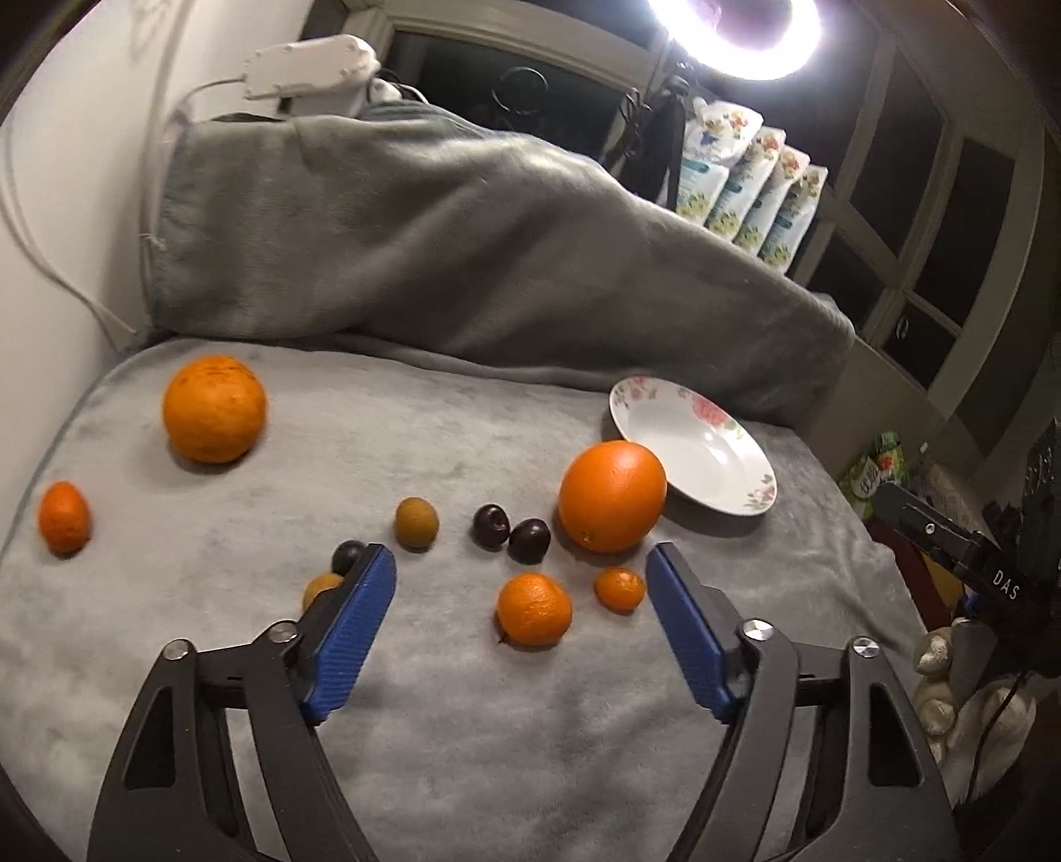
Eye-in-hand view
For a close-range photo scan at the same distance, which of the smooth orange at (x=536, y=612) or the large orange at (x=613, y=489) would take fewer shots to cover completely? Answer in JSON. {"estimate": "the smooth orange"}
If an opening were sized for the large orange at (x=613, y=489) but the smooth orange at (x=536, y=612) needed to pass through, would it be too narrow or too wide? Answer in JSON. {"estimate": "too wide"}
